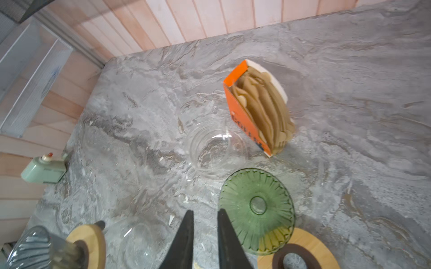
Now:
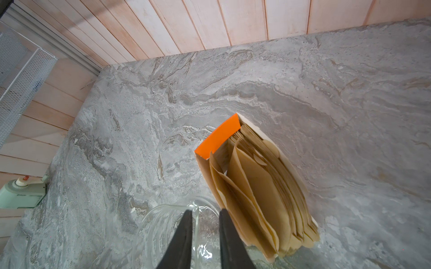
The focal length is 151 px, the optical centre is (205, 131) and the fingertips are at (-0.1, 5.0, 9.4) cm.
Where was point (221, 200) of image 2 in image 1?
[242, 105]
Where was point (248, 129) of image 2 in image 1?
[252, 69]
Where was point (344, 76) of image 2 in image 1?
[306, 47]
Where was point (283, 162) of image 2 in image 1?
[273, 83]
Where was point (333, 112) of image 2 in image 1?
[300, 69]
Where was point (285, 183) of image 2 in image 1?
[275, 96]
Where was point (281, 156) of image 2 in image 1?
[272, 79]
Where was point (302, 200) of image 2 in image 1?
[284, 108]
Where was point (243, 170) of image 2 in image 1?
[252, 87]
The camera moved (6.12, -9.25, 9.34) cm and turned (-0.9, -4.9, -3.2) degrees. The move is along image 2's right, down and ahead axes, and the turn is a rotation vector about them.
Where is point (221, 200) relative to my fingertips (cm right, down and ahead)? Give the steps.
Match in image 1: (242, 105)
Lens distortion: small
Corrected for the turn = (242, 105) rotated by (0.9, 4.9, 3.2) degrees = (258, 104)
Shift in y = 104 - 200 = -96 px
Pixels from centre = 104 - 131 = -27 px
Depth = (focal length * move down - pixels from centre * move ahead) / shift = (151 * (-9.25) - (-27) * 9.34) / (-96) = (-1396.75 - (-252.18)) / (-96) = -1144.57 / (-96) = 11.9 cm
Right of the camera ≈ 1.3 cm
Down from the camera ≈ 5.1 cm
Offset = (right, down, depth) - fingertips = (1.3, 5.1, 11.9) - (-0.1, 5.0, 9.4) = (1.4, 0.1, 2.5) cm
If I closed now, would that point be between the fingertips? no
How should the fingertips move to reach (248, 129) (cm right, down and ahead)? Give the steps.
Match in image 1: (252, 69)
Lens distortion: small, but non-square pixels can throw off triangulation
Depth ≈ 13.8 cm
Right of the camera = (x - centre x) * depth / focal length = (248 - 205) * 13.8 / 151 = 3.9 cm
Down from the camera = (y - centre y) * depth / focal length = (129 - 131) * 13.8 / 151 = -0.2 cm
Offset = (right, down, depth) - fingertips = (3.9, -0.2, 13.8) - (-0.1, 5.0, 9.4) = (4.0, -5.2, 4.4) cm
If I closed now, would that point be between the fingertips? no
